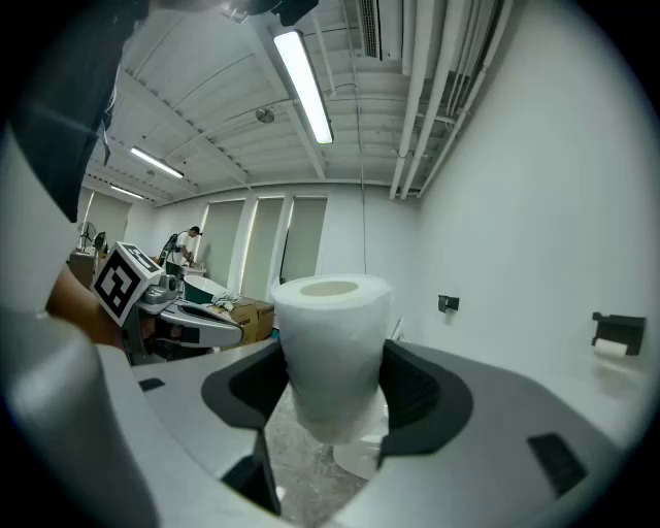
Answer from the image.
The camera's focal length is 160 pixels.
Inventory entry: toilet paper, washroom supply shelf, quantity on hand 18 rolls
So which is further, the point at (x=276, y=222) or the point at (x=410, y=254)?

point at (x=276, y=222)

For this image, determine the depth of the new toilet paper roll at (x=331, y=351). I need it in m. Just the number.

0.08

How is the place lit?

Brightly, by long ceiling lights

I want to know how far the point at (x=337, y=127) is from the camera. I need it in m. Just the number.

1.59

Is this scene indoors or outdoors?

Indoors

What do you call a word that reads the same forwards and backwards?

A word that reads the same in both directions is called a palindrome.

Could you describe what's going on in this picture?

A gripper with dark pads is holding a white paper roll in a white-walled room with exposed pipes overhead. Two dark holders are mounted on the wall to the right. In the background on the left, a person stands near some equipment, and there is a block with a black-and-white marker pattern.

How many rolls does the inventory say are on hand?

The inventory lists 18 rolls on hand.

